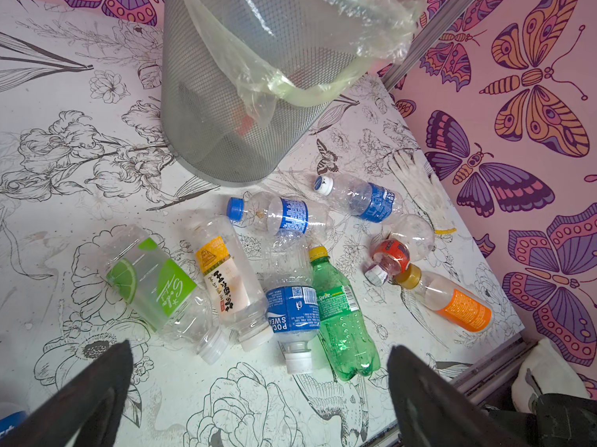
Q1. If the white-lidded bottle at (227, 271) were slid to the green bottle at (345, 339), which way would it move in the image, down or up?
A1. down

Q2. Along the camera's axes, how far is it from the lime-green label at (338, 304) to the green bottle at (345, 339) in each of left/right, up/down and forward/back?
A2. right 0.5 cm, down 3.7 cm, back 1.5 cm

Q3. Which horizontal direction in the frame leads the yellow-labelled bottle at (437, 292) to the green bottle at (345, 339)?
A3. left

